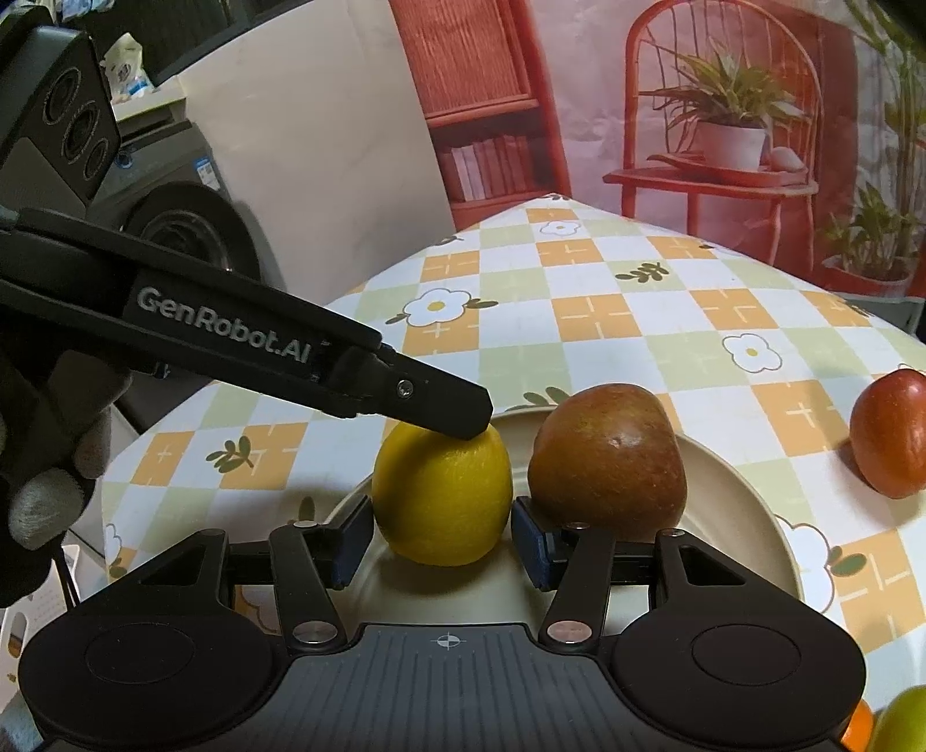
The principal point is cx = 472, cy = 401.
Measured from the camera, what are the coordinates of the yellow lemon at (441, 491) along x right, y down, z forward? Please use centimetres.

(-0.1, 2.6, 12.8)

